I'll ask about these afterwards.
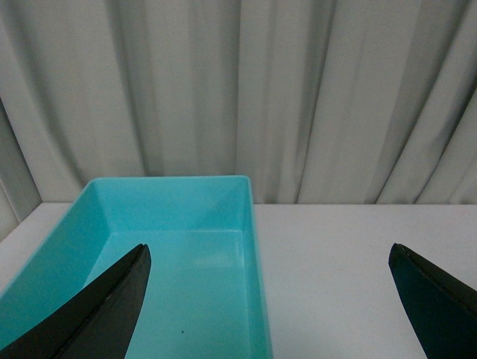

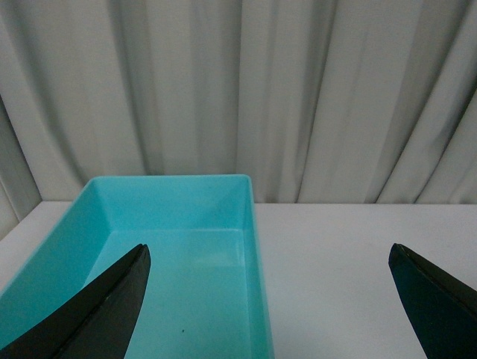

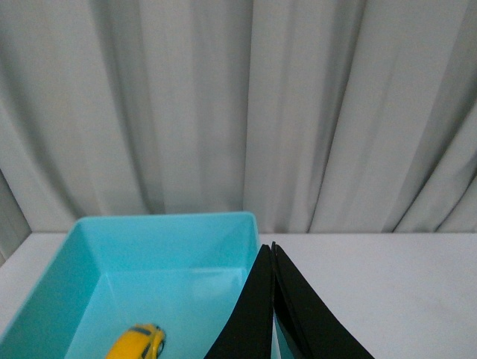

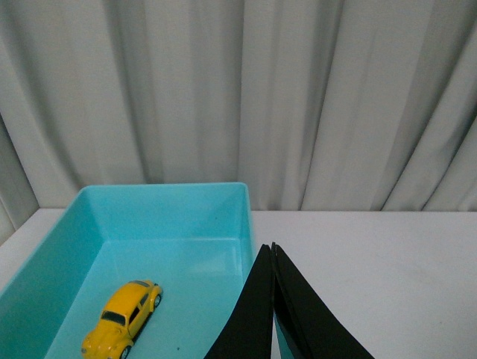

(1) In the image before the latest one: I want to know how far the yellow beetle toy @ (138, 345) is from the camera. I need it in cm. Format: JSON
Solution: {"estimate_cm": 31.2}
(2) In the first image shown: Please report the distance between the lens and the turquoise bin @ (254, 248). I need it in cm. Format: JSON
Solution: {"estimate_cm": 32.0}
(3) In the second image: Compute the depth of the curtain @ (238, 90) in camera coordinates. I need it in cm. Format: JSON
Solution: {"estimate_cm": 45.3}
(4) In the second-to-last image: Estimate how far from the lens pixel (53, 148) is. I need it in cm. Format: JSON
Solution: {"estimate_cm": 43.2}
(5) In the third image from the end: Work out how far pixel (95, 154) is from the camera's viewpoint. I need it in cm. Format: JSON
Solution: {"estimate_cm": 51.6}
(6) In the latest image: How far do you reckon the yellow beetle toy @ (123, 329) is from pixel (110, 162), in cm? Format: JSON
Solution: {"estimate_cm": 27.2}
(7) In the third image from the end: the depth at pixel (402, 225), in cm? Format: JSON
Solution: {"estimate_cm": 52.3}
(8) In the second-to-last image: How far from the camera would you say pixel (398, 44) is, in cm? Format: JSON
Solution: {"estimate_cm": 33.7}
